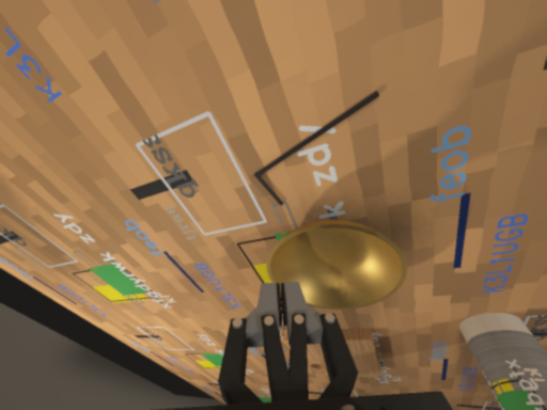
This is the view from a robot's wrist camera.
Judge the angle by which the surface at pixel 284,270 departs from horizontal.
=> ~55°.
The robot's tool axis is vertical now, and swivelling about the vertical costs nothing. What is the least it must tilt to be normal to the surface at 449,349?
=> ~0°.
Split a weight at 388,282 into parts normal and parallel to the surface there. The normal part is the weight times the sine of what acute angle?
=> ~26°.
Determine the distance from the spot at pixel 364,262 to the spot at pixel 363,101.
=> ~12 cm.
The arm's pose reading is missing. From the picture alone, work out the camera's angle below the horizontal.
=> ~53°.
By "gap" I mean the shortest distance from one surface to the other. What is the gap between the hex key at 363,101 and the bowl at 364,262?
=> ~2 cm.
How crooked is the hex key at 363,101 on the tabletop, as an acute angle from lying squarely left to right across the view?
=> ~39°.
